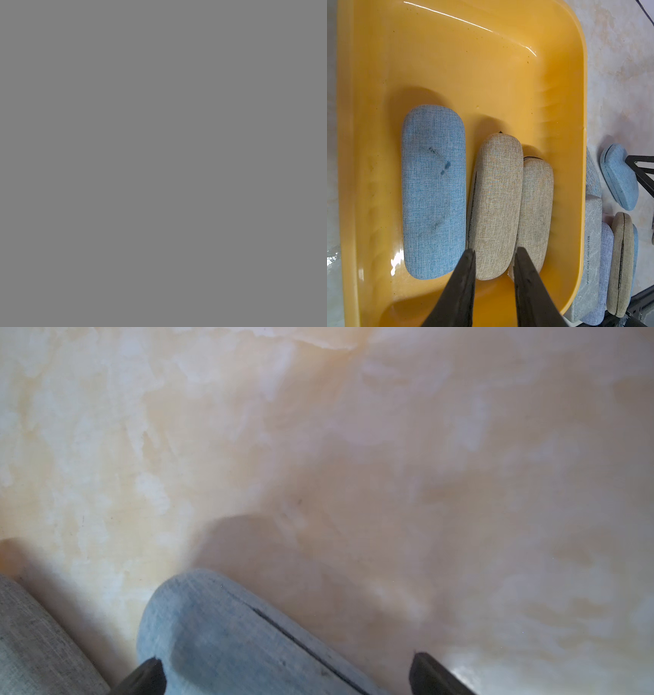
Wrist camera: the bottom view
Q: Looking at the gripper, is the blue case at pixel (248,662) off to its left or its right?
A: left
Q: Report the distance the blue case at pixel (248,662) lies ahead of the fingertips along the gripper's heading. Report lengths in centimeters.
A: approximately 0.5 centimetres
